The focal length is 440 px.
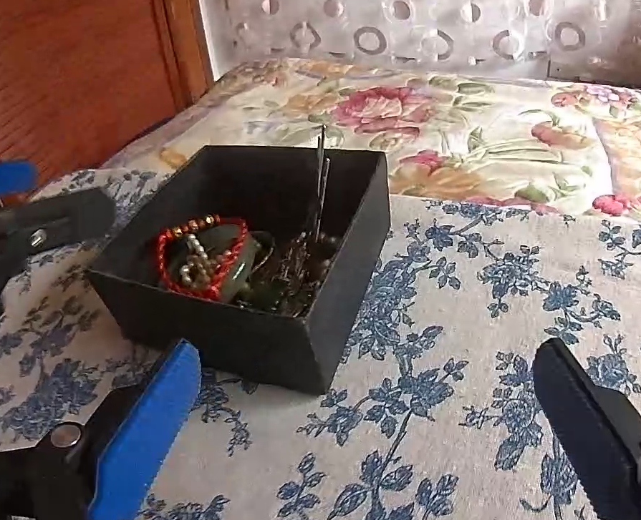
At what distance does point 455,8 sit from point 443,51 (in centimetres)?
22.0

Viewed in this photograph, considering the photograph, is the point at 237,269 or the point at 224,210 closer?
the point at 237,269

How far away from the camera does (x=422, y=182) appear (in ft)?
2.61

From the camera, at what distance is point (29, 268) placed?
0.32 metres

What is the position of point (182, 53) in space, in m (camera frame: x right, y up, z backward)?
(-0.473, 0.669, -1.295)

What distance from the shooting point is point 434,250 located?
26.2 centimetres

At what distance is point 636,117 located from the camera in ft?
3.00

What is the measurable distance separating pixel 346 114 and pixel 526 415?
1.05 m

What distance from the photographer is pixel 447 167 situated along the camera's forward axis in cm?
83.1

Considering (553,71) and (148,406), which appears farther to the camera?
(553,71)

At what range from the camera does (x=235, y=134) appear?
1.05 m

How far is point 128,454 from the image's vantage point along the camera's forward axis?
0.08 metres

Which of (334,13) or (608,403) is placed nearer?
(608,403)

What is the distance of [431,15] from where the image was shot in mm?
1725

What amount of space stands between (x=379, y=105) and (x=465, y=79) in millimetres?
284

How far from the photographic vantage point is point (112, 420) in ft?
0.26

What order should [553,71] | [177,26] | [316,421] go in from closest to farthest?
[316,421]
[177,26]
[553,71]

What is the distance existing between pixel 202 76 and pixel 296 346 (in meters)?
2.32

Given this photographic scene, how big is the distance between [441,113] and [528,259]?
0.91 metres

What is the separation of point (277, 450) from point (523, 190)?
28.38 inches

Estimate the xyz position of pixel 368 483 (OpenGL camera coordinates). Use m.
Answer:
(0.018, -0.093, -0.165)

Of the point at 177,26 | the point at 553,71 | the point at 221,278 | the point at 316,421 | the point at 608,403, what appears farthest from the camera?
the point at 553,71

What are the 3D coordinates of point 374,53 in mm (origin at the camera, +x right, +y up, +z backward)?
(243, 988, -1939)
